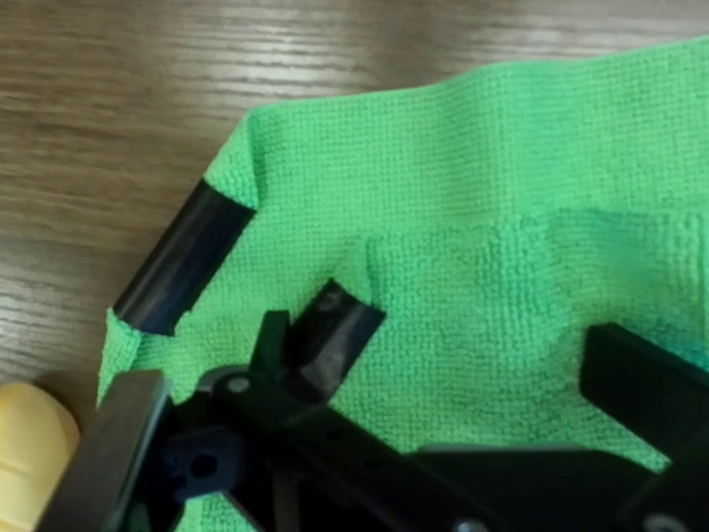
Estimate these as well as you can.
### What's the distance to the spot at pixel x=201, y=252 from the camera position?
Roughly 15.7 centimetres.

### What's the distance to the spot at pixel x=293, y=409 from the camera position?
Roughly 9.9 centimetres.

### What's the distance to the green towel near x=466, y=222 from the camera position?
Roughly 15.1 centimetres.

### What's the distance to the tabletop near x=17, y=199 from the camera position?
Roughly 18.2 centimetres.

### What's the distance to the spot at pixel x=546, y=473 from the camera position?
Roughly 9.0 centimetres.

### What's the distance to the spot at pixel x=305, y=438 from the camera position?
Roughly 8.9 centimetres.

